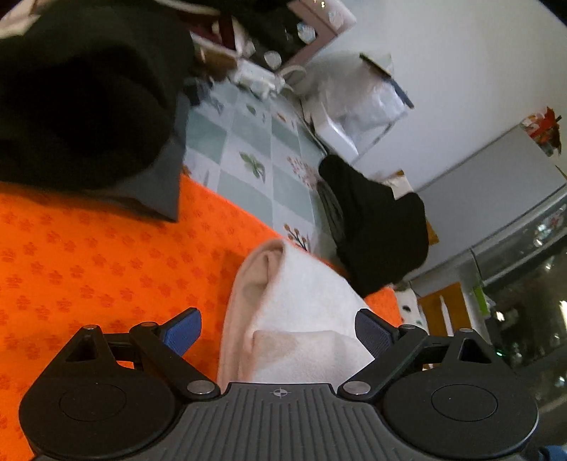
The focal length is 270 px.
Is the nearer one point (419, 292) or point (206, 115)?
point (206, 115)

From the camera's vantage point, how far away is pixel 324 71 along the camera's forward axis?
0.783 m

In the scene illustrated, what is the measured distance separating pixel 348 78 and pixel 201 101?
493 mm

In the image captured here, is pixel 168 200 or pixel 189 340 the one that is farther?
pixel 168 200

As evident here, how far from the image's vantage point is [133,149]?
14.4 cm

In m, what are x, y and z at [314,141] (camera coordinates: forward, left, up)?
(0.733, -0.098, 0.313)

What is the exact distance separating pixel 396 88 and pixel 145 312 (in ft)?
2.448

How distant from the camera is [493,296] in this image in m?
1.389

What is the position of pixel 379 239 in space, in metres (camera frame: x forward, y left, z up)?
(0.438, -0.171, 0.015)

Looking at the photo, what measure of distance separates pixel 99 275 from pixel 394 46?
1138 mm

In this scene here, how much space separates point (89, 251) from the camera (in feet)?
0.567

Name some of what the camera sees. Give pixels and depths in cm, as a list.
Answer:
- white garment [301, 312]: 22.8 cm
- fridge [496, 184]: 103.5 cm
- orange patterned tablecloth [89, 270]: 16.7 cm

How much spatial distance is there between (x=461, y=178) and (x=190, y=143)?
57.68 inches

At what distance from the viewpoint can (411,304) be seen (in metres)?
0.998

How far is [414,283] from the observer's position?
1.279 metres

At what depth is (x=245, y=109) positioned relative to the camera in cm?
51.0

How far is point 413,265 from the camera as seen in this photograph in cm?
54.7

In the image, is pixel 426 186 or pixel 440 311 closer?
pixel 440 311
